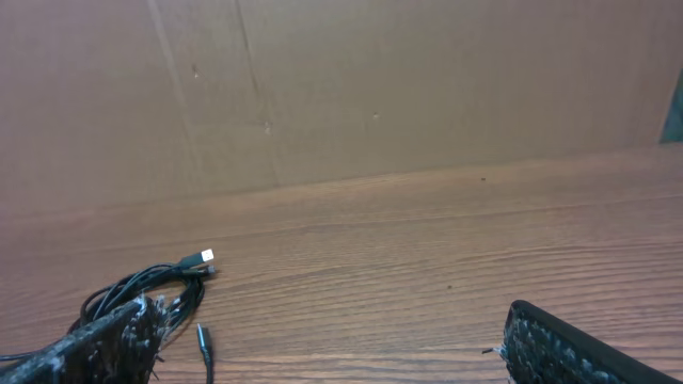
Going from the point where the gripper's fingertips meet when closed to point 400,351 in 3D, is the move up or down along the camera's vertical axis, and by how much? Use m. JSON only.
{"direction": "down", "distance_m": 0.105}

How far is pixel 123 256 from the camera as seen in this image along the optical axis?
512 mm

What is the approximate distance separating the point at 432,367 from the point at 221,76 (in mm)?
530

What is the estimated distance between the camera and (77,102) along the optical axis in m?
0.615

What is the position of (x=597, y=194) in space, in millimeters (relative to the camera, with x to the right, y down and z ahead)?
(360, 6, 477)

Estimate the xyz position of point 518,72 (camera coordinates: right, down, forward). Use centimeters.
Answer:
(29.0, -19.1, 55.5)

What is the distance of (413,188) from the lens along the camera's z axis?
0.576m

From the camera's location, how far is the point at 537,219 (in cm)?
44.5

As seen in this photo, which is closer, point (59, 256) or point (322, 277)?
point (322, 277)

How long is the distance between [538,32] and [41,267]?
2.753ft

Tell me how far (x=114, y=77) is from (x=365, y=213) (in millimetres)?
491

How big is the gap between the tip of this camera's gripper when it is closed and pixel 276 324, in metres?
0.278

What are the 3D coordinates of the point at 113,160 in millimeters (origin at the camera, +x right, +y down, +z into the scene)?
(-432, -57, 660)

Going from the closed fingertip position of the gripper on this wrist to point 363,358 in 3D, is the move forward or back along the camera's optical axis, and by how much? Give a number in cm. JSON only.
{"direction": "forward", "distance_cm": 20.2}

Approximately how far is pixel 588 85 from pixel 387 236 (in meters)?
0.424

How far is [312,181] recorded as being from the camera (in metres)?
0.657

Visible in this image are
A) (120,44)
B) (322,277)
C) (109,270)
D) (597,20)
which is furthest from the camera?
(120,44)

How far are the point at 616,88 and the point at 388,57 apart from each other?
374mm

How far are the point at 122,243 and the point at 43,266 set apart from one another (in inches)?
4.35

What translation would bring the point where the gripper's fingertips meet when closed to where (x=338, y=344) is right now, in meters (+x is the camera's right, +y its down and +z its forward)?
(0.001, 0.106, 0.221)

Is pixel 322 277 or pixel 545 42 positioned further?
pixel 545 42

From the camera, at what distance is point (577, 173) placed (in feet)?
1.768

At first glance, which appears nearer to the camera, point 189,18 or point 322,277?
point 322,277

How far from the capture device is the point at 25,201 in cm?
70.9

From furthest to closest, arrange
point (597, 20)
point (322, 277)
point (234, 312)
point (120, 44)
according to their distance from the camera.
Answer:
point (120, 44) > point (597, 20) > point (322, 277) > point (234, 312)

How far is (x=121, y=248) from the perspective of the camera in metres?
0.536

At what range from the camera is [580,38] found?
0.529 meters
